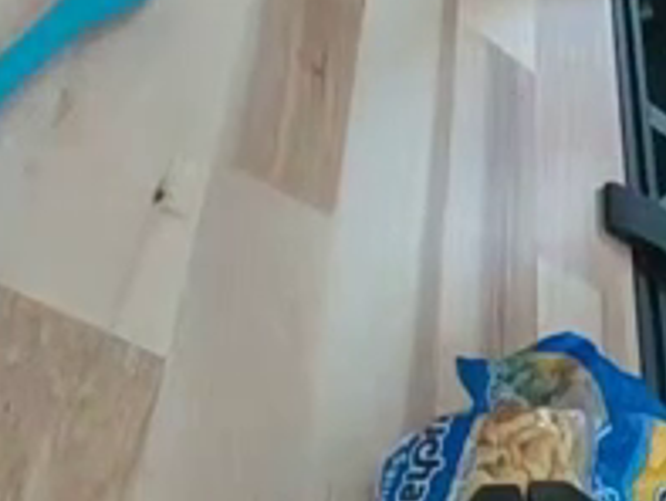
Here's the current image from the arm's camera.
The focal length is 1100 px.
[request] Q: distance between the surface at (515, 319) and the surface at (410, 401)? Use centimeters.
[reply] Straight line: 6.7 cm.
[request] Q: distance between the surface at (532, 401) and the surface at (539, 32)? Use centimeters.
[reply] Straight line: 25.3 cm.
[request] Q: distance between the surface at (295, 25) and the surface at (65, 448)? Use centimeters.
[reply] Straight line: 18.6 cm.
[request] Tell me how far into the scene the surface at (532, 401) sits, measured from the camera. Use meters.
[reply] 0.282 m or so.
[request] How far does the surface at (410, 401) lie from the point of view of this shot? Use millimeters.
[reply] Around 328 mm.
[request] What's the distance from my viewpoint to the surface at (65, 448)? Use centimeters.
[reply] Roughly 25.5 cm.
